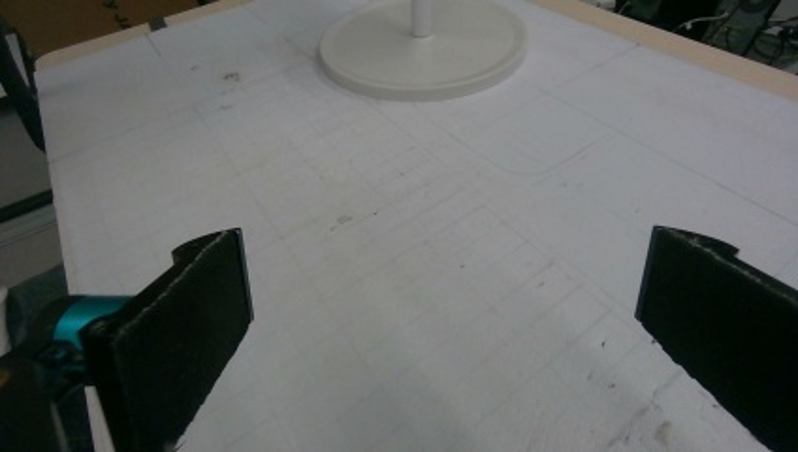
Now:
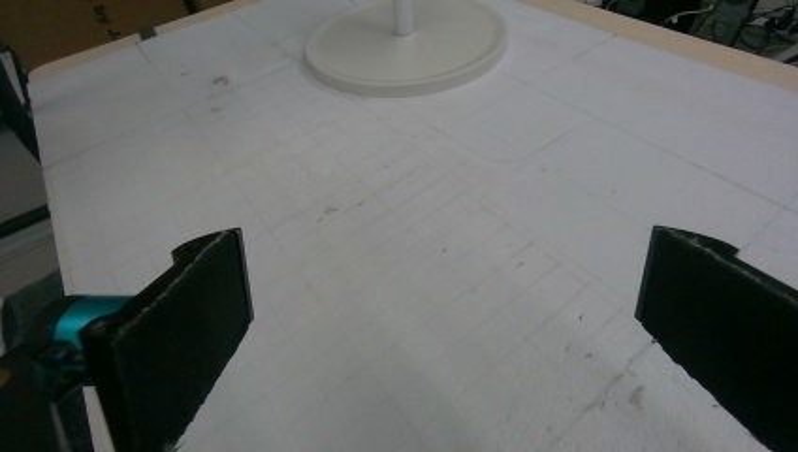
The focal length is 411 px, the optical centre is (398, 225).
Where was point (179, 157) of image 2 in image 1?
[189, 155]
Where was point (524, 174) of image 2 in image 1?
[544, 188]
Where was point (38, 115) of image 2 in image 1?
[44, 102]
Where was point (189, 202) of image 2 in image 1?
[198, 204]
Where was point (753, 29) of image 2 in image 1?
[768, 38]
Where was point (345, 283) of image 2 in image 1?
[359, 297]
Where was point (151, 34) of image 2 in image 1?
[161, 25]
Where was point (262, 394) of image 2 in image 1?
[272, 413]
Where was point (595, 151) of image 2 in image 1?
[618, 167]
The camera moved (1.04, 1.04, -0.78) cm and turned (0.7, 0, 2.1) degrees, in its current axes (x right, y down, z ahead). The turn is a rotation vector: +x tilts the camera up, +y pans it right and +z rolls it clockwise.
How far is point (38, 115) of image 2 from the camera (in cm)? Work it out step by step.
In image 1: (44, 102)
Lens distortion: small
Without the rotation = (44, 102) rotated by (-0.7, 0, -2.1) degrees = (41, 120)
Shift in y = 120 - 115 = 5 px, too small to triangulate
Depth by eye ~ 40.7 cm
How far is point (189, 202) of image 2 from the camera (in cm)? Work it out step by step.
In image 1: (198, 204)
Lens distortion: small
Without the rotation = (198, 204) rotated by (-0.7, 0, -2.1) degrees = (198, 216)
Shift in y = 216 - 202 = 14 px
Pixels from centre = 216 - 225 = -9 px
Depth = (focal length * move down - pixels from centre * move ahead) / shift = (411 * 1.04 - (-9) * (-0.78)) / 14 = (427.44 - 7.02) / 14 = 420.42 / 14 = 30.0 cm
